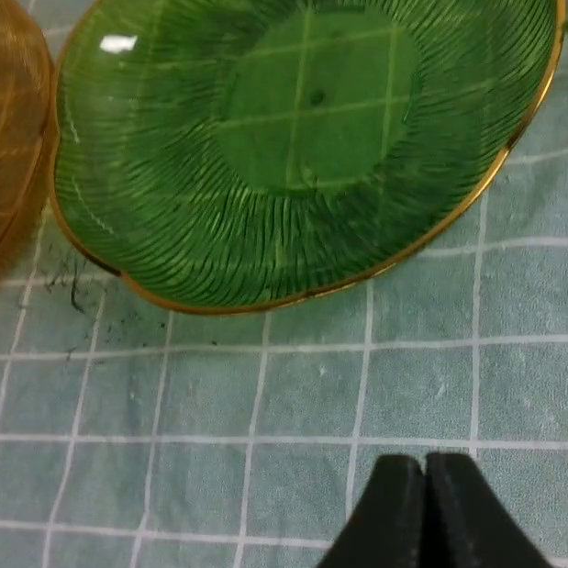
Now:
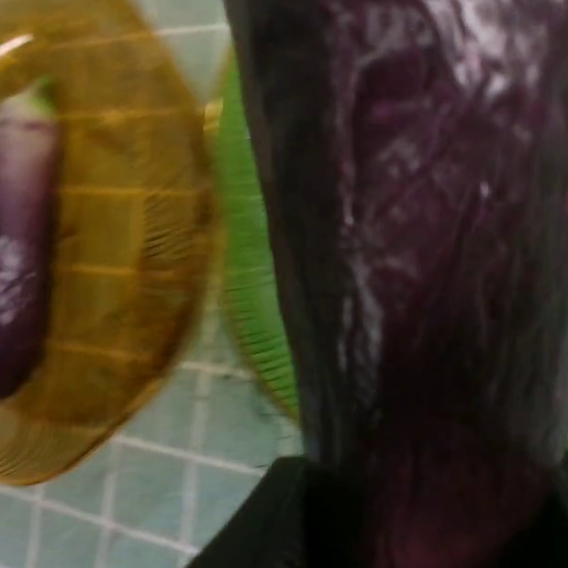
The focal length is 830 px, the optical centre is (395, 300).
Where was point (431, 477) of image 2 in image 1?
moved
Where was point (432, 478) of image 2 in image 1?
moved
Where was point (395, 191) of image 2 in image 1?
moved
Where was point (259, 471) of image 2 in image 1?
[71, 353]
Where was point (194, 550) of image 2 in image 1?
[6, 438]
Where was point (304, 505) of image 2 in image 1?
on the gripper
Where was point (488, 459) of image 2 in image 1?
moved
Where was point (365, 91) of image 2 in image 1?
moved
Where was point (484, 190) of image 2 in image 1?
moved
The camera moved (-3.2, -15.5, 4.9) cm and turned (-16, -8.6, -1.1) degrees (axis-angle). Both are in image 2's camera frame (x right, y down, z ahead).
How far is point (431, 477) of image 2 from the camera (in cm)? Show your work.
In image 1: it moved, so can't triangulate
Depth by eye ≈ 8.8 cm
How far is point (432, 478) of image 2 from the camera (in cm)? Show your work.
In image 1: it moved, so can't triangulate
Depth by eye ≈ 8.8 cm
